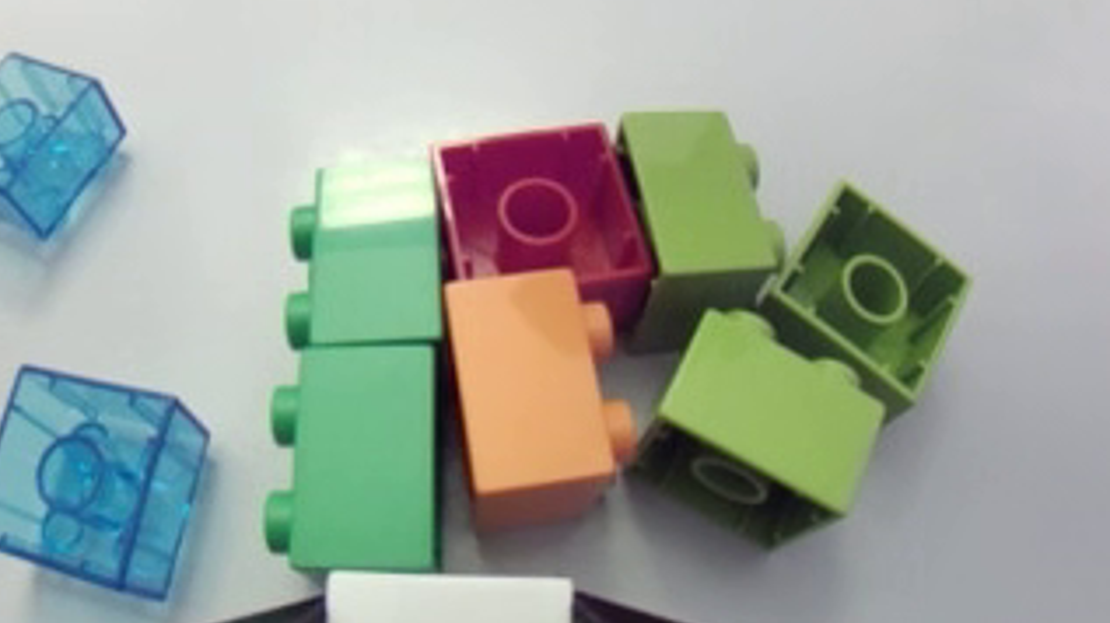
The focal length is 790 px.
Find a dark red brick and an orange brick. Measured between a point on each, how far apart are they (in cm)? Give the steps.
Dark red brick: at (540, 201), depth ≈ 13.3 cm
Orange brick: at (530, 390), depth ≈ 10.8 cm
Gap in the image plane ≈ 3.3 cm
Depth gap = 13.3 - 10.8 = 2.5 cm
Total distance = sqrt(gap in the image plane^2 + depth gap^2) = sqrt(3.3^2 + 2.5^2) = 4.1 cm
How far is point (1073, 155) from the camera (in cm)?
15.8
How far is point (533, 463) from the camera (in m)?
0.10
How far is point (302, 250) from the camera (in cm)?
12.3
